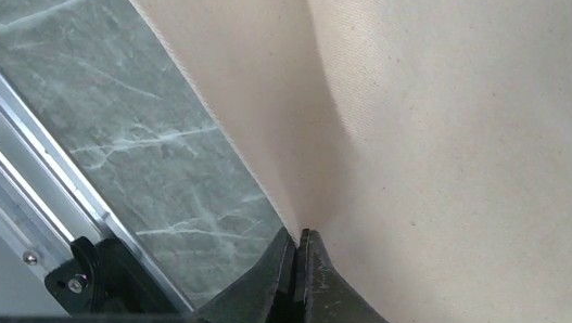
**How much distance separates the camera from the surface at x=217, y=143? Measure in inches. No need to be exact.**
I'd estimate 10 inches.

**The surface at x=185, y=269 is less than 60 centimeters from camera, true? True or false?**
True.

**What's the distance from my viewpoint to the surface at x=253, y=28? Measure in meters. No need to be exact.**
It's 0.19 meters away.

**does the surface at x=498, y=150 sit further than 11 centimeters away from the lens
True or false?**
True.

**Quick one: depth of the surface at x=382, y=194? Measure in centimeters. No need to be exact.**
It's about 21 centimeters away.

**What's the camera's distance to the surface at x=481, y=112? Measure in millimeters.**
The depth is 189 millimeters.

